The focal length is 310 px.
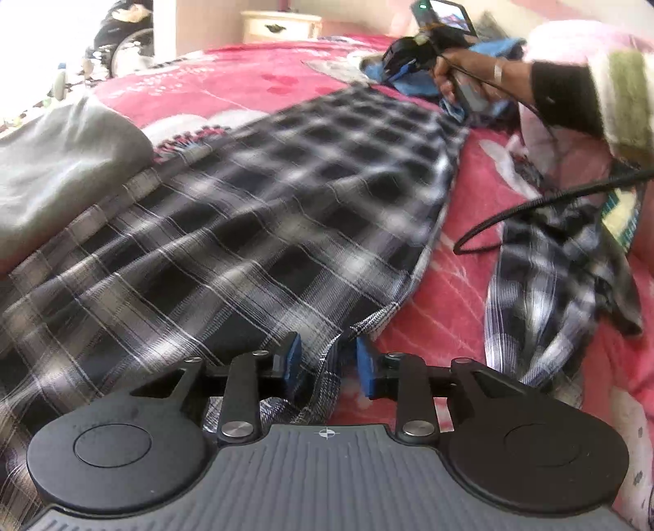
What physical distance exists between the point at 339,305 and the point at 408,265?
0.208ft

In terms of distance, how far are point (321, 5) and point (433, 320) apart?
180.2 centimetres

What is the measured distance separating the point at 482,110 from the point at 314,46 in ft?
1.977

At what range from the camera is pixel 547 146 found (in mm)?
330

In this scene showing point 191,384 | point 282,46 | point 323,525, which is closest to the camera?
point 323,525

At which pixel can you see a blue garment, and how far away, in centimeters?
[503,45], 44.3 centimeters

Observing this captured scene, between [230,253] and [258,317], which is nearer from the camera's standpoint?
[258,317]

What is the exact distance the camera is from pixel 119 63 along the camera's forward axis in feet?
3.770

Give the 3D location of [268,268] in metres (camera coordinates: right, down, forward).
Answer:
(-0.038, 0.002, 0.190)

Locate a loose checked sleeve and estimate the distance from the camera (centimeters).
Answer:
[548, 286], 19.2 centimeters

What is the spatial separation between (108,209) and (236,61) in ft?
1.672

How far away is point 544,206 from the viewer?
26.3cm

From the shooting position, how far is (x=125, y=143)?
218mm

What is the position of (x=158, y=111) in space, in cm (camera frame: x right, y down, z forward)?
(-24.0, -21.8, 33.9)

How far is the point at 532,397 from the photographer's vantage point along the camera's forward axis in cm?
6.3

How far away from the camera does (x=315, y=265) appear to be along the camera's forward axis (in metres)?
0.198

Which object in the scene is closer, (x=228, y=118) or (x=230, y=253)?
(x=230, y=253)

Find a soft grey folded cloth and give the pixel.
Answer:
(61, 172)

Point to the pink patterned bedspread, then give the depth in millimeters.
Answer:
(462, 229), 250 millimeters

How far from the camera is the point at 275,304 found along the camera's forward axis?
17.5 cm

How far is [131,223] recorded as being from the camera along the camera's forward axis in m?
0.200
